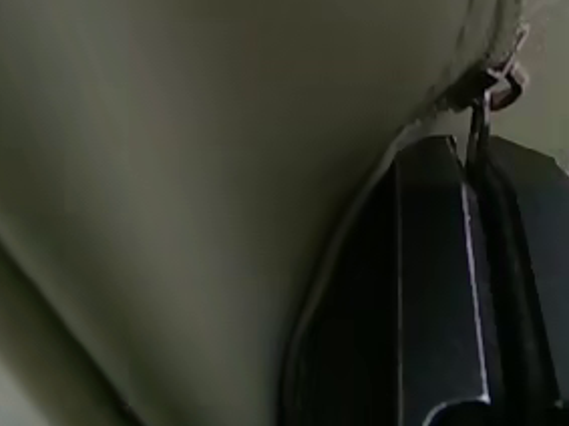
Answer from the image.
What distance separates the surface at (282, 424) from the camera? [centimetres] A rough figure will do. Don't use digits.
six centimetres

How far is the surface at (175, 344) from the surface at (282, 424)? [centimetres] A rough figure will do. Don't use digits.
one centimetre

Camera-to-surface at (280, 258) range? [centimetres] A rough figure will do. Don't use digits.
seven centimetres

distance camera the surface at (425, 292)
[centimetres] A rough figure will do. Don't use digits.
six centimetres

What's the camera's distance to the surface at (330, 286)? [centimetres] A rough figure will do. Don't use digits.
seven centimetres

